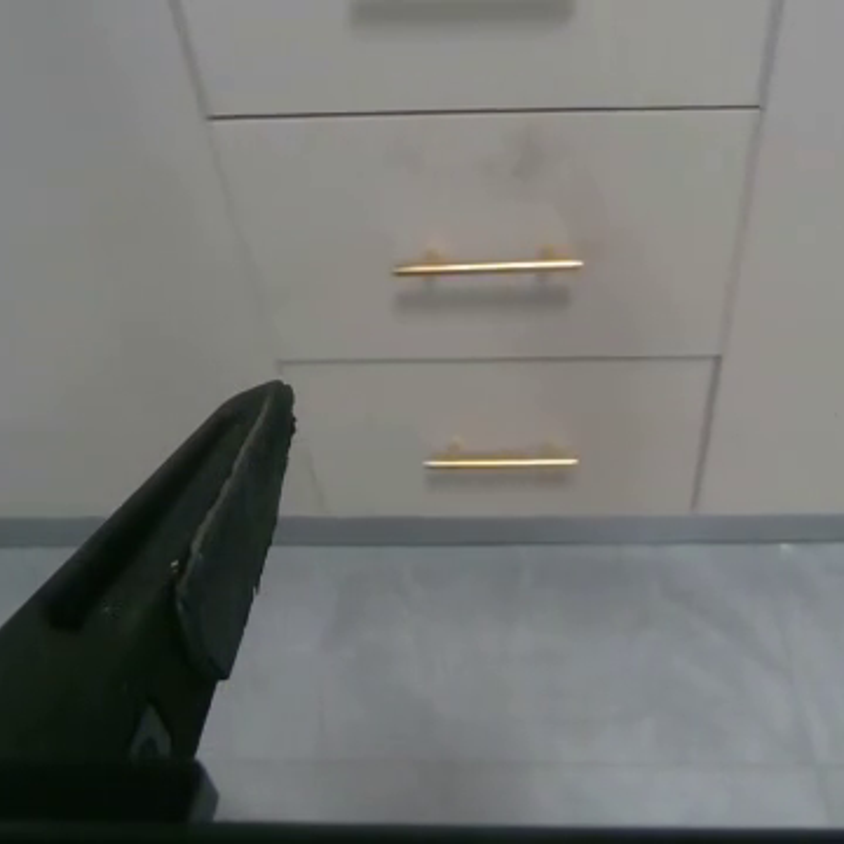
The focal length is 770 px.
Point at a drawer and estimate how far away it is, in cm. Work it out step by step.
Position in the image: (606, 188)
Opposite edges: (246, 239), (734, 233)
Apparent size = sqrt((734 - 246)^2 + (239 - 233)^2) = 488 px
Physical size ≈ 40.2 cm
Distance = focal length * physical size / apparent size = 770 * 40.2 / 488 = 63.4 cm
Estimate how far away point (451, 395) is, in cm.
75.3
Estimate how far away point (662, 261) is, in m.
0.65
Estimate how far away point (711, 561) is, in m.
0.88
